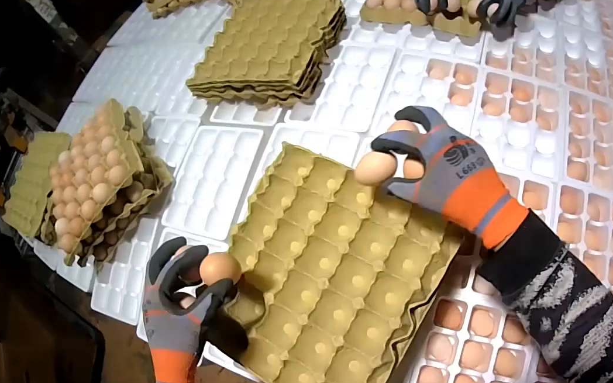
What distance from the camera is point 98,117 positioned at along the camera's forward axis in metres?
0.735

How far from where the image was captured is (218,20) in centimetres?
97.4

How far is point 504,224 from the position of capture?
11.65 inches

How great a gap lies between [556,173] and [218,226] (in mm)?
655

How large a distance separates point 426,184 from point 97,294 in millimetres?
784

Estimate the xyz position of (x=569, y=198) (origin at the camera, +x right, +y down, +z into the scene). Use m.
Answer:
(0.480, 0.000, 0.536)

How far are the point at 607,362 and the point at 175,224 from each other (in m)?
0.769

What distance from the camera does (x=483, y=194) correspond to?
1.012 feet

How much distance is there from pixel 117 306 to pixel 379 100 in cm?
73.1

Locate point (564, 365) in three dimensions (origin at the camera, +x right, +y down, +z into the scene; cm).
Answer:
(26.7, 18.4, 27.5)

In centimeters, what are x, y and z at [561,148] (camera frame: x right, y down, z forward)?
(47.1, -9.6, 55.2)

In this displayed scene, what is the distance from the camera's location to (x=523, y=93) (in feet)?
2.137

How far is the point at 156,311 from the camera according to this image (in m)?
0.336

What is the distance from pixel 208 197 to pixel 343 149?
0.293 metres

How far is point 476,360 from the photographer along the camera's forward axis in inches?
19.79

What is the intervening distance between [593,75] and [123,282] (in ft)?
3.878

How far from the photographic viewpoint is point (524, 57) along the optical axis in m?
0.676

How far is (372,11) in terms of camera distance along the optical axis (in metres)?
0.789

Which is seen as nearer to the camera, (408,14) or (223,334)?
(223,334)
